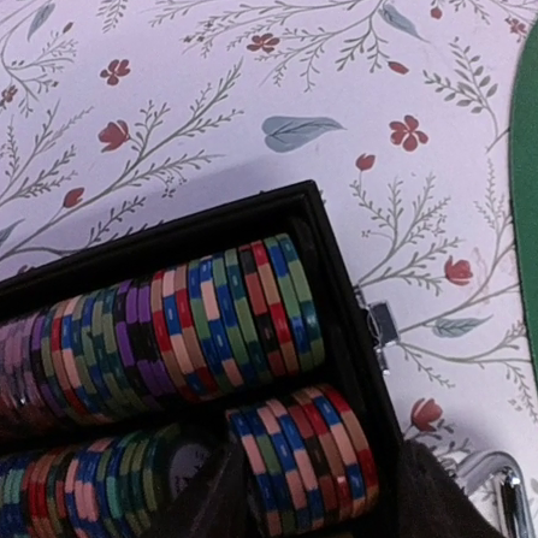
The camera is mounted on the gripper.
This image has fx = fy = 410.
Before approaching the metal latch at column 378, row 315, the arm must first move 1.5 cm to the right and 2.4 cm up.
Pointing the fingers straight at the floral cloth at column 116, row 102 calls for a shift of 9.5 cm to the left and 7.9 cm up.
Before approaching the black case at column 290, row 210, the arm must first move 0.9 cm to the left and 4.8 cm up.
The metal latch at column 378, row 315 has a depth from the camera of 11.0 cm.
